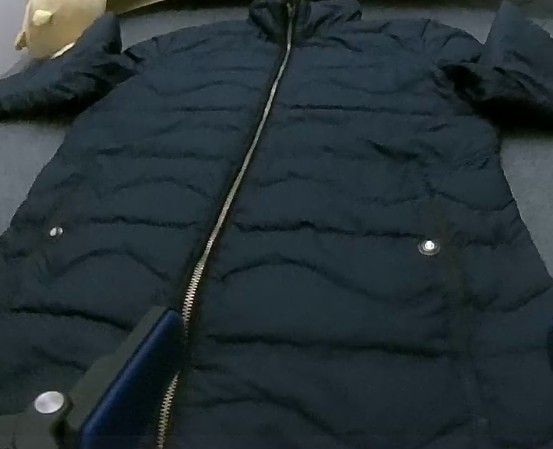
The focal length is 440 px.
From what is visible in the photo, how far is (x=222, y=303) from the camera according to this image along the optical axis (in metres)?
0.31

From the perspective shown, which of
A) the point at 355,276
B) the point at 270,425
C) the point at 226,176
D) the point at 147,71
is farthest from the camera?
the point at 147,71

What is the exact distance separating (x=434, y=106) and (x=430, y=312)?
240 mm

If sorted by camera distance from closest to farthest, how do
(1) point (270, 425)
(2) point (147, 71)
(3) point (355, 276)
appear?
(1) point (270, 425)
(3) point (355, 276)
(2) point (147, 71)

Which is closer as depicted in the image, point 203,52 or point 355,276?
point 355,276

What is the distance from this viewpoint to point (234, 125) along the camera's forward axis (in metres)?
0.45

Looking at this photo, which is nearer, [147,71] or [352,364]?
[352,364]

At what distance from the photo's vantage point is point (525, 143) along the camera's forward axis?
0.37 metres

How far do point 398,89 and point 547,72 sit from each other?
0.17m

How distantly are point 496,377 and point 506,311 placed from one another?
51mm

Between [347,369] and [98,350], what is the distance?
180mm

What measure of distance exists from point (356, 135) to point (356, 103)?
0.183ft

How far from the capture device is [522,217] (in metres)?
0.31

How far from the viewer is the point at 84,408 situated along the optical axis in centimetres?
8.0

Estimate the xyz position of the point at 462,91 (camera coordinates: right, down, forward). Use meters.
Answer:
(0.198, -0.142, 0.423)

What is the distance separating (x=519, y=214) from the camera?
1.023 ft

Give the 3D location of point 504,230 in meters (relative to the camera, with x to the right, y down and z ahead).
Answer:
(0.175, 0.007, 0.306)

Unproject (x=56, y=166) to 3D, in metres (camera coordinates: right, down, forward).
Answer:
(-0.254, -0.058, 0.452)

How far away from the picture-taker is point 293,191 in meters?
0.37

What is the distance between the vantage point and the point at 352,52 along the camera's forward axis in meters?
0.53

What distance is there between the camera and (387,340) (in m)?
0.26

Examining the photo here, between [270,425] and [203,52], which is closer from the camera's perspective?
[270,425]

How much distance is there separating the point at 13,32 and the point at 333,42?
1.60 metres
